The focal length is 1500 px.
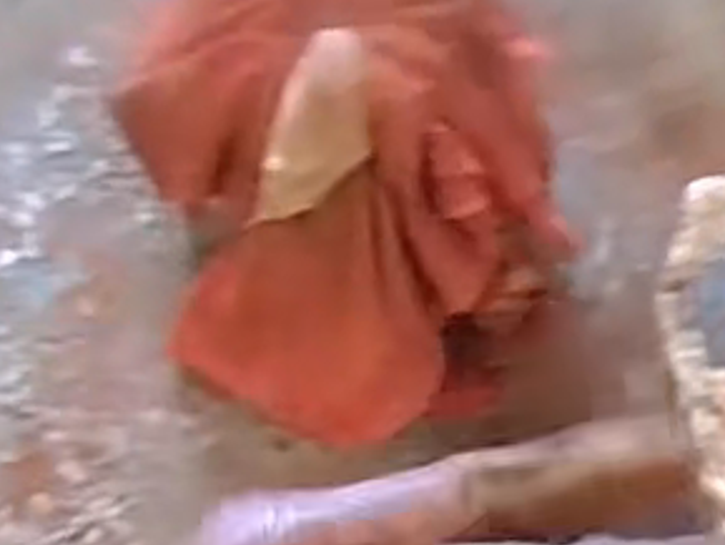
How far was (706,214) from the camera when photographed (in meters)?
0.583

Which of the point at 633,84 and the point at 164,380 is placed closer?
the point at 164,380

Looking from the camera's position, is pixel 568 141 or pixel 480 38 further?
pixel 568 141

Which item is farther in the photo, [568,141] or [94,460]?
[568,141]

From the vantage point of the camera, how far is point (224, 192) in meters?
0.556

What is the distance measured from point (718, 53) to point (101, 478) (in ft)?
1.131

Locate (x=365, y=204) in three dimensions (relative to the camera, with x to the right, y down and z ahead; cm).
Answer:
(0.1, -2.4, 53.1)

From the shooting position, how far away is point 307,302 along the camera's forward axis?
0.542m

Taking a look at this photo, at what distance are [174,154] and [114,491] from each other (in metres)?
0.130

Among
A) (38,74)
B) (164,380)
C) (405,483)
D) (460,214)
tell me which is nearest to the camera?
(405,483)

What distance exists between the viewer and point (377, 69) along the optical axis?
52.2 centimetres

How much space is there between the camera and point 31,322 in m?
0.607

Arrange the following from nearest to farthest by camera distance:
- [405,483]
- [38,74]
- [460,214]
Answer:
[405,483] < [460,214] < [38,74]

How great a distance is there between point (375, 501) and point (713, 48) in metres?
0.479

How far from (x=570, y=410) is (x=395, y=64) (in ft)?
0.550

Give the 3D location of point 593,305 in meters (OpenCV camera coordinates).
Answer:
(0.095, 0.013, 0.613)

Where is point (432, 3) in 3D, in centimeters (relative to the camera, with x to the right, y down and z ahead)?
(2.5, -9.5, 53.8)

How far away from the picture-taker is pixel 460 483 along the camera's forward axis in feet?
0.904

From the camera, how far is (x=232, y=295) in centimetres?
55.6

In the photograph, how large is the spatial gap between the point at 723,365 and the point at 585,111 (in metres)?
0.195

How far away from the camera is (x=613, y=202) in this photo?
65.3cm

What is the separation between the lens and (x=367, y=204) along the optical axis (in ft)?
1.741

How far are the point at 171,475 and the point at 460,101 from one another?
7.16 inches
